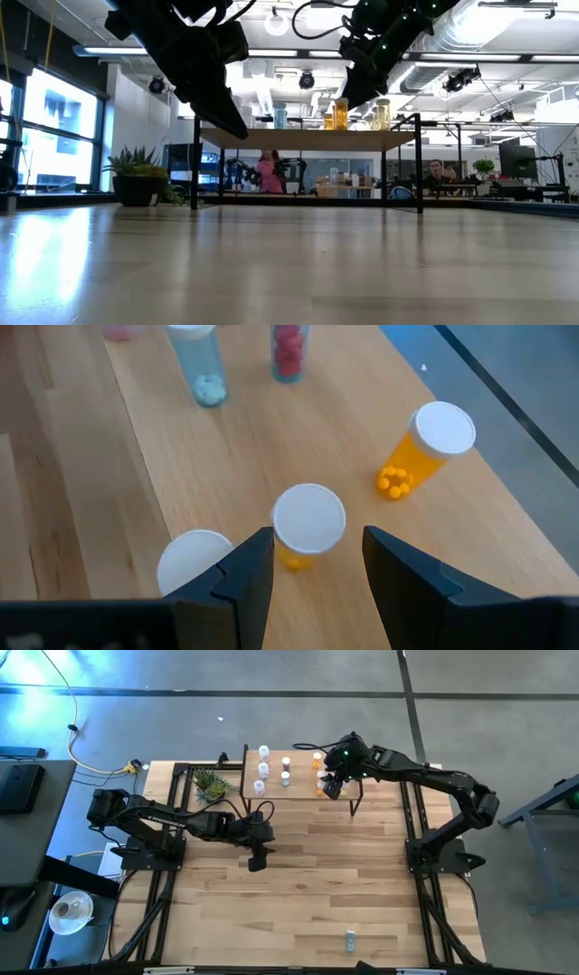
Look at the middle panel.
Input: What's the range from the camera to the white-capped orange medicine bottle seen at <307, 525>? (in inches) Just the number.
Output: 4.0
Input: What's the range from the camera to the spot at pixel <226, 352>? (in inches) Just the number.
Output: 8.2
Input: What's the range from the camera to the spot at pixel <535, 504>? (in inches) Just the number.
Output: 49.1
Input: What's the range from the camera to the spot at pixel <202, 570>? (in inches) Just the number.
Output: 3.7
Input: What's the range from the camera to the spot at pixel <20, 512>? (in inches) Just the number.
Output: 11.7
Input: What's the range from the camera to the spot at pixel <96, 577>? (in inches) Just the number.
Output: 11.0
